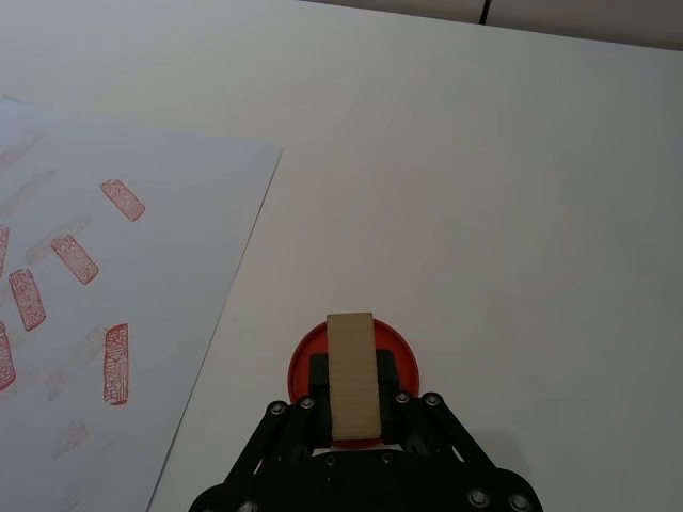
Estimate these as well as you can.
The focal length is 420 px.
(1) Which is the more faraway one, the stamp seen at <354, 373> or the surface at <537, 217>?
Solution: The surface at <537, 217>
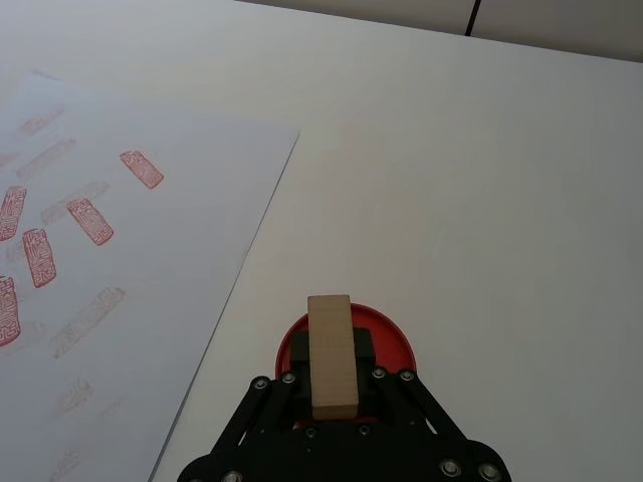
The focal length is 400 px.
(2) Which is the more faraway one, the stamp seen at <332, 352> or the surface at <496, 87>?
Solution: The surface at <496, 87>
